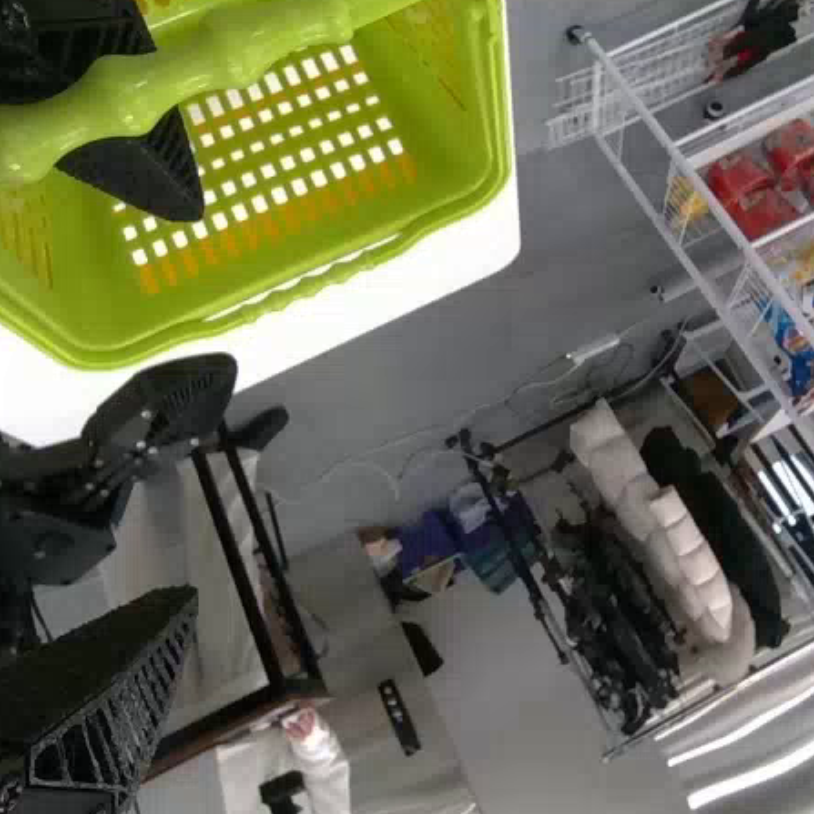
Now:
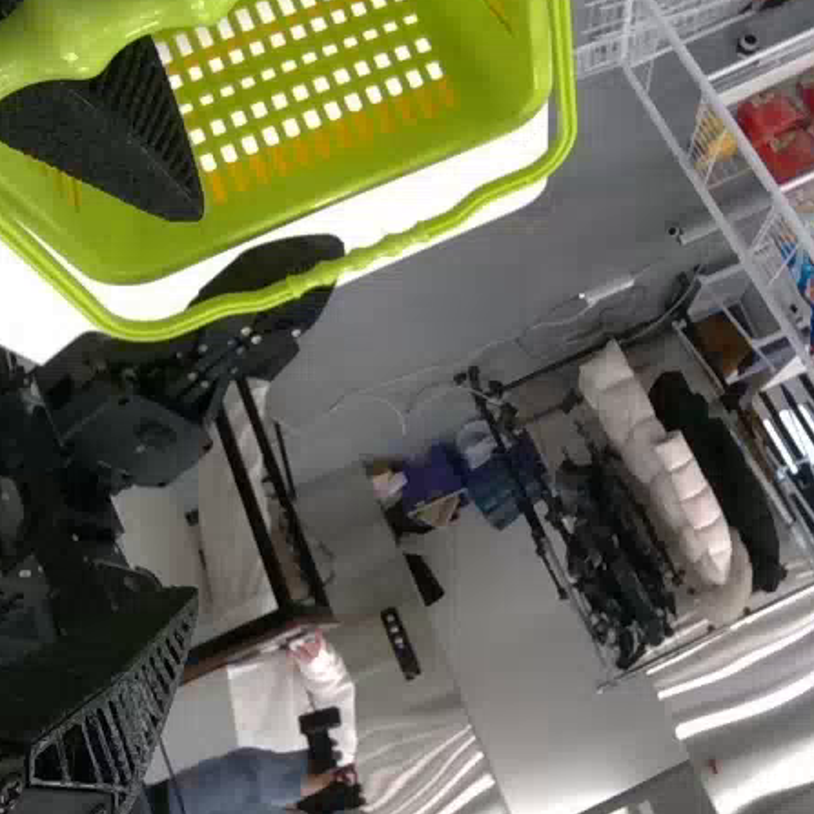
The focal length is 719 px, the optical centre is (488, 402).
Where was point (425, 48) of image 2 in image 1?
[386, 126]
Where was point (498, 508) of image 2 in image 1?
[494, 572]
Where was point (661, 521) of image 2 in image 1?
[660, 579]
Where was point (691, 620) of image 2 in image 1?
[695, 680]
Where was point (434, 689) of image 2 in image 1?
[435, 764]
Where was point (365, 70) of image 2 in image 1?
[330, 147]
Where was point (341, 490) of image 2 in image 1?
[334, 559]
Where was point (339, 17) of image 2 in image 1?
[305, 101]
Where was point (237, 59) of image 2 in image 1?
[208, 142]
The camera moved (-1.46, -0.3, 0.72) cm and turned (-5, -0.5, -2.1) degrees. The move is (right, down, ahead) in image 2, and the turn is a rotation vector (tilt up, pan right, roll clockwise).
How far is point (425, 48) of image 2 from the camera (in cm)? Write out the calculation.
Same point in image 1: (386, 126)
Lens distortion: small
Corrected for the turn = (386, 126) rotated by (5, 0.5, 2.1) degrees = (400, 48)
Shift in x = 400 - 425 = -25 px
Pixels from centre = 400 - 488 = -88 px
Depth = (focal length * move right - pixels from centre * move ahead) / shift = (719 * (-1.46) - (-88) * 0.72) / (-25) = (-1049.74 - (-63.36)) / (-25) = -986.38 / (-25) = 39.5 cm
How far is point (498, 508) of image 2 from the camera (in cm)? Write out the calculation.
Same point in image 1: (494, 572)
Lens distortion: small
Corrected for the turn = (494, 572) rotated by (5, 0.5, 2.1) degrees = (495, 507)
Shift in x = 495 - 498 = -3 px, too small to triangulate
Depth ≈ 428.9 cm
